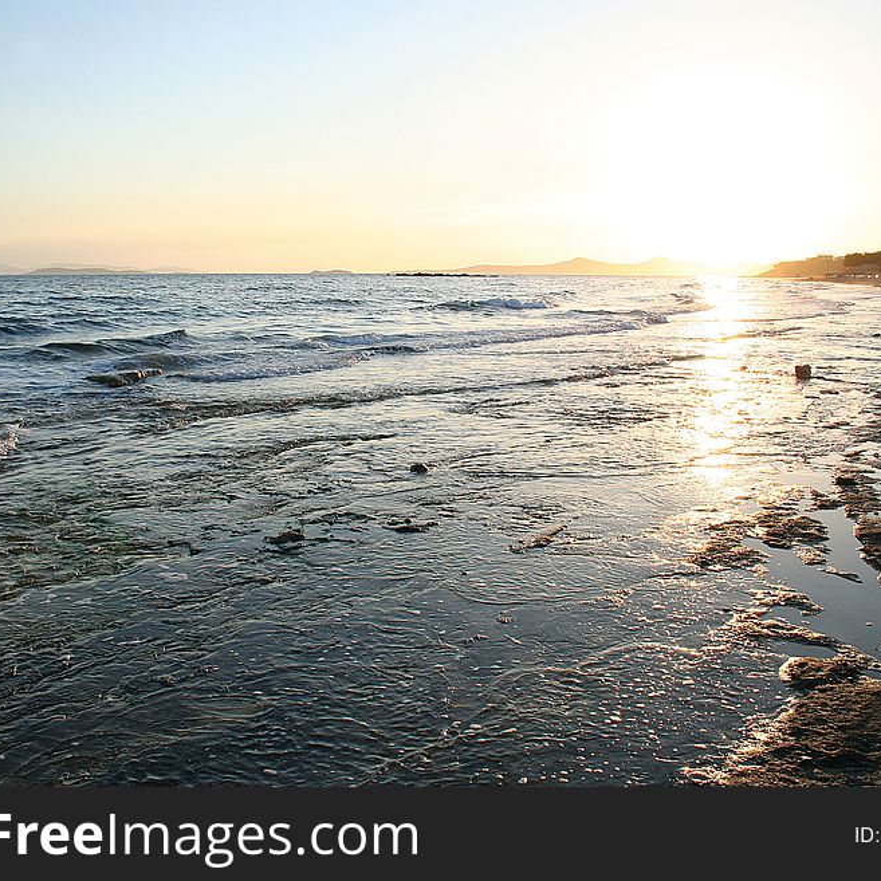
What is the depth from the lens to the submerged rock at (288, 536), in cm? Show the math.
Edges: (266, 542), (304, 533)
Actual size parallel to the image plane ~ 37.2 cm
Size in pixels = sqrt((304 - 266)**2 + (542 - 533)**2) = 39 px
Focal length ~ 710 px
Depth = focal length * actual size / size in pixels = 710 * 37.2 / 39 = 677.2 cm
